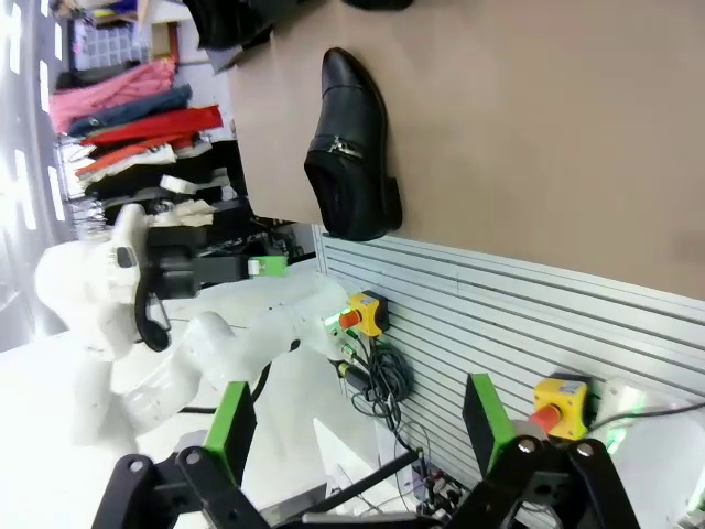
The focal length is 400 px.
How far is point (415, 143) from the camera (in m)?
0.469
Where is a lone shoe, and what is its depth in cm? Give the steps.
Position in the image: (353, 144)
Opposite edges: (308, 151), (387, 138)
Size in the image = sqrt((387 - 308)^2 + (151 - 138)^2) = 80 px
Actual size: about 10.5 cm
Depth = focal length * actual size / size in the image = 400 * 10.5 / 80 = 52.5 cm
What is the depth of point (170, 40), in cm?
544.8
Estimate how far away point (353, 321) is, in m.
0.863
